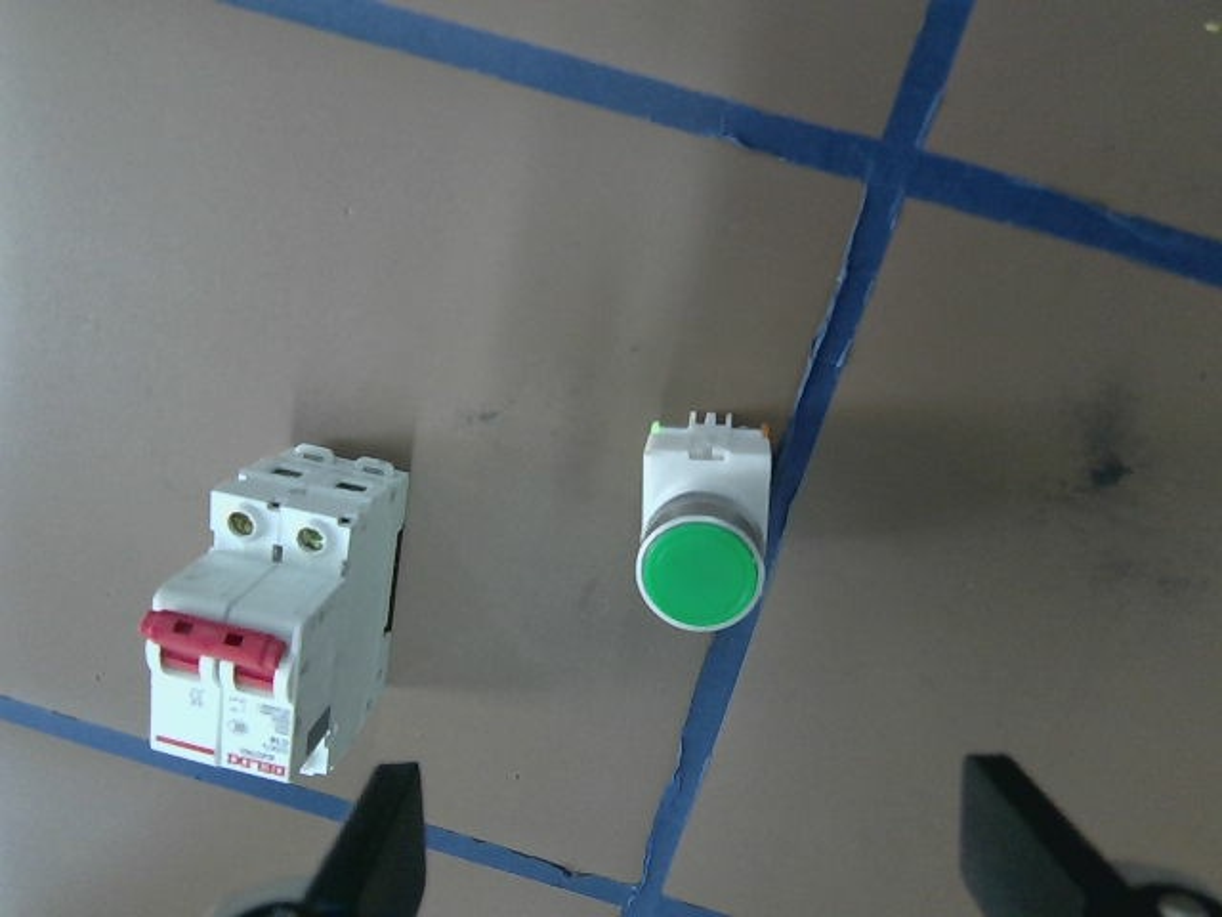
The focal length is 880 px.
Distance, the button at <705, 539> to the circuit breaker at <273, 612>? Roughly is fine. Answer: Around 10 cm.
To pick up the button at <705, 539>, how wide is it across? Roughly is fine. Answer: I'd say 3 cm.
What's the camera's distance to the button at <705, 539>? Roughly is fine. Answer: I'd say 18 cm.
